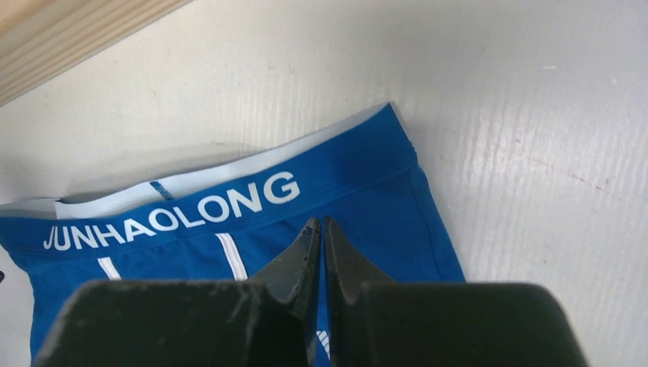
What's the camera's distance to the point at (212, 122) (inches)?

approx. 7.7 inches

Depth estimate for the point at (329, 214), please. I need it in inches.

approx. 7.1 inches

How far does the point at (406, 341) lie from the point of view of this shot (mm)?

approx. 31 millimetres

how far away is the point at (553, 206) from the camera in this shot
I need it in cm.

approx. 15.4 centimetres

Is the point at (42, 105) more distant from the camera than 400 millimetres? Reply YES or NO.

NO

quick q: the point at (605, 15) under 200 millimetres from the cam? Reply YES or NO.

YES

